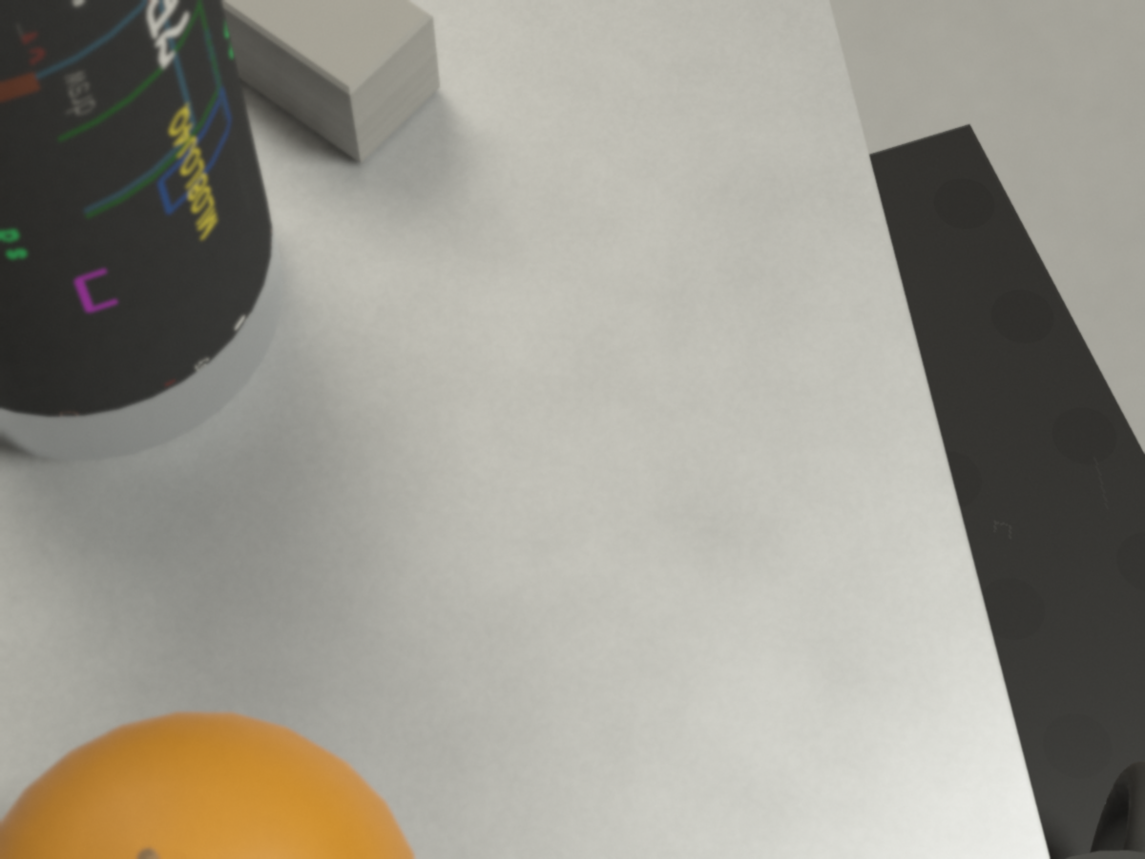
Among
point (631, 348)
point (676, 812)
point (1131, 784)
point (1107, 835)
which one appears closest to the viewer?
point (676, 812)

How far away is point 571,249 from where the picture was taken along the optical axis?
1.246 ft

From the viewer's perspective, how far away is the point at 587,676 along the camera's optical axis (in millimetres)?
344

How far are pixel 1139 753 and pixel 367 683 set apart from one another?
349 millimetres

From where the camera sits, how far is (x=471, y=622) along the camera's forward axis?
0.348m

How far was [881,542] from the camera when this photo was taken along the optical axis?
13.94 inches

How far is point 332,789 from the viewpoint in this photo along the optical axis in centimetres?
28.8

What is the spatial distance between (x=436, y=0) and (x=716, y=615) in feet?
0.420

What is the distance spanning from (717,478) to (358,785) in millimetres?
91

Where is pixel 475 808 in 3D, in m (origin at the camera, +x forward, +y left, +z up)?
(0.334, 0.014, -0.056)

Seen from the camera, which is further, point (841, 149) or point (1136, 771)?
point (1136, 771)

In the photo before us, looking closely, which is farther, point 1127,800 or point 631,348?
point 1127,800

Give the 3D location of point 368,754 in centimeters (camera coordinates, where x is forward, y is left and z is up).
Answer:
(33.8, 3.1, -4.9)

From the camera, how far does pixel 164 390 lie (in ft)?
1.149

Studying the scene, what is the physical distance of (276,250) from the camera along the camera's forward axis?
36.9cm

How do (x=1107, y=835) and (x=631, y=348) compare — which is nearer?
(x=631, y=348)

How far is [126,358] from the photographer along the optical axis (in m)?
0.338

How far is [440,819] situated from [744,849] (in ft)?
0.148

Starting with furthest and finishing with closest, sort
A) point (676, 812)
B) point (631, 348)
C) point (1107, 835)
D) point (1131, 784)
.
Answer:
1. point (1107, 835)
2. point (1131, 784)
3. point (631, 348)
4. point (676, 812)

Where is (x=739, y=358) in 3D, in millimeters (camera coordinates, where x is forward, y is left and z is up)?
(370, -27, 12)

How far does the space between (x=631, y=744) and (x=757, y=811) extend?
21mm

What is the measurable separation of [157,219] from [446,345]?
69 millimetres

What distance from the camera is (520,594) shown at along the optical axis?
350 millimetres
